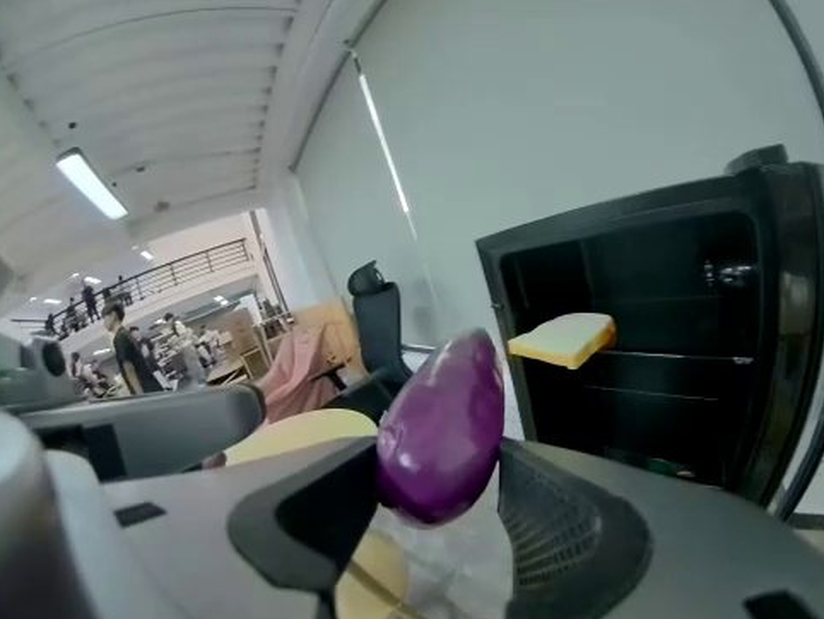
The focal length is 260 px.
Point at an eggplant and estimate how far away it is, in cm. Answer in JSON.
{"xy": [445, 428], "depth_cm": 9.3}
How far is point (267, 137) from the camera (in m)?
2.044
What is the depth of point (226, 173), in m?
2.334
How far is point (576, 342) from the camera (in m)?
0.296
